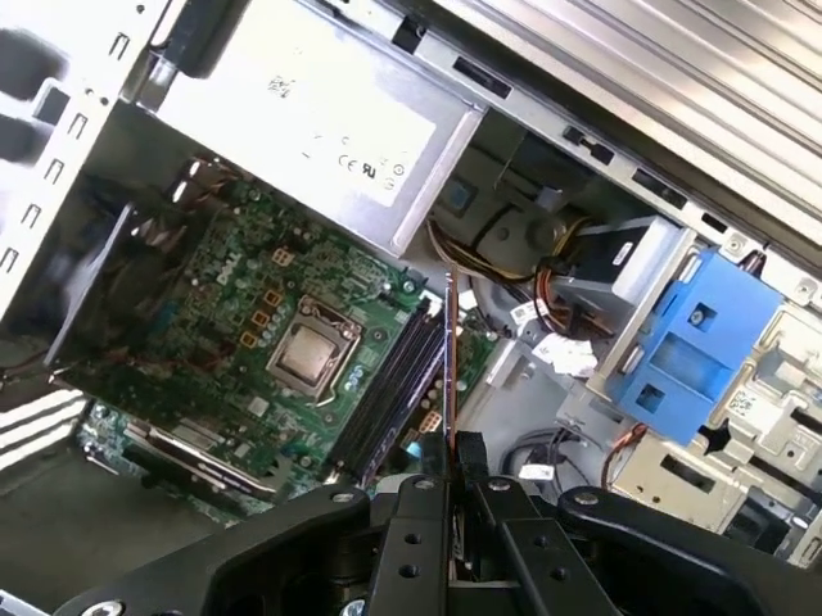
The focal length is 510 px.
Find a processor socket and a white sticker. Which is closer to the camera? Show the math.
Processor socket: pixel (321, 339), depth ~ 38.0 cm
White sticker: pixel (629, 244), depth ~ 24.4 cm
Depths: 24.4 < 38.0
Closer: white sticker
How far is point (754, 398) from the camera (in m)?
0.239
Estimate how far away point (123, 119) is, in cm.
22.7
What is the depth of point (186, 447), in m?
0.321
